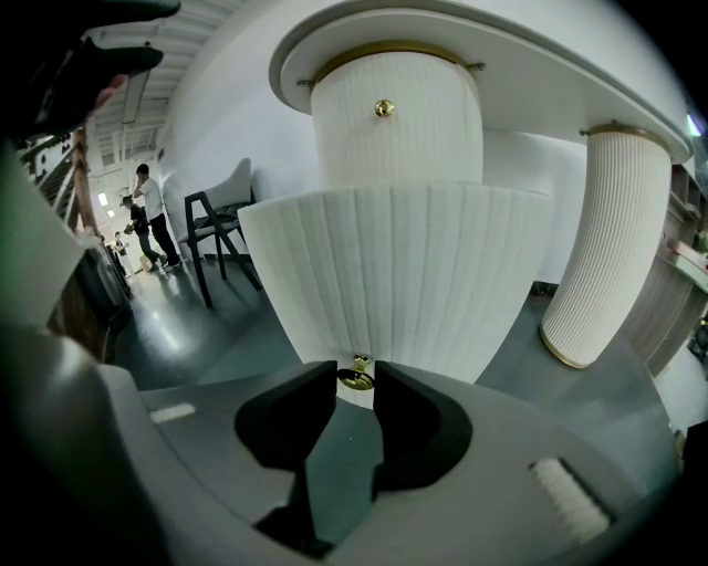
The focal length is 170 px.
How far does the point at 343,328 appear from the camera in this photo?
0.351ft

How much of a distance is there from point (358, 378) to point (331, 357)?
28 mm

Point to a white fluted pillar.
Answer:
(603, 243)

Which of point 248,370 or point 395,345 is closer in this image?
point 395,345

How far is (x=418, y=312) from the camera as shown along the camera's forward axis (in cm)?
9.5

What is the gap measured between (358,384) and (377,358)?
2.2 centimetres

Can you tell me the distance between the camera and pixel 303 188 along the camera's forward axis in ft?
2.74

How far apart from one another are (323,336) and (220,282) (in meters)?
1.38

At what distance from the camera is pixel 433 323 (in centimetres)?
9.6

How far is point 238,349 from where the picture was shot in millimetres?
554

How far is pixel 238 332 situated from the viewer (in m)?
0.63

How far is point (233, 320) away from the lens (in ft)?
2.31

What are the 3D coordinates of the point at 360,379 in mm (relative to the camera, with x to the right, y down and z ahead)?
(2, 67, 102)

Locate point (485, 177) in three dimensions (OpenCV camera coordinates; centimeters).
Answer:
(52.7, -42.7, 52.6)

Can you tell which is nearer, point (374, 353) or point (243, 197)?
point (374, 353)

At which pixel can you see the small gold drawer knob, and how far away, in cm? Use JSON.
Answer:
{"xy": [355, 378], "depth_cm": 10.3}

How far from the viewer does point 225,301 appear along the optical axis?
84.0 centimetres

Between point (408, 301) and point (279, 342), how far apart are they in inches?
25.07

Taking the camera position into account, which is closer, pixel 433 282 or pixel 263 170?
pixel 433 282
